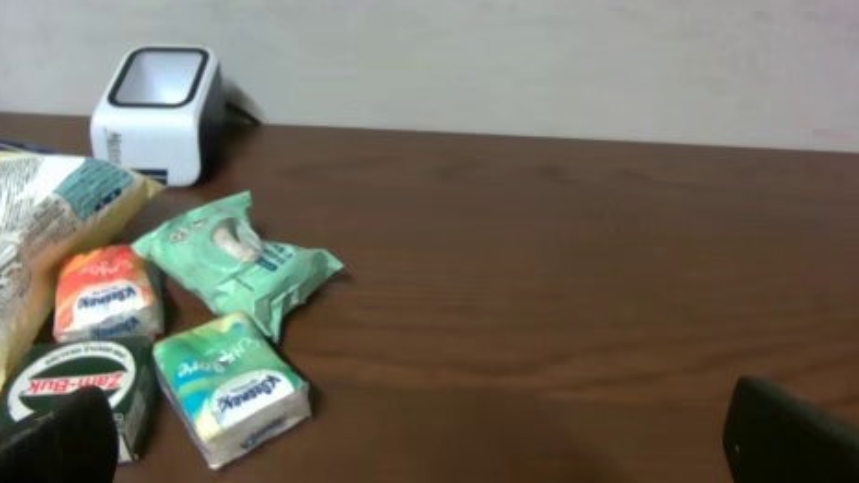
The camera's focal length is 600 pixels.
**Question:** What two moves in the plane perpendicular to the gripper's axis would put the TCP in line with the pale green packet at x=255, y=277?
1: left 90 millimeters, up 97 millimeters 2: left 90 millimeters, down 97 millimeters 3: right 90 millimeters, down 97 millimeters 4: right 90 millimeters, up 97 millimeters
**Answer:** 2: left 90 millimeters, down 97 millimeters

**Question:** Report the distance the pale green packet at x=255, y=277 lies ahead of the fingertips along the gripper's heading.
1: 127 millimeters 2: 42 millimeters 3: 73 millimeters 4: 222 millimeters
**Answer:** 4: 222 millimeters

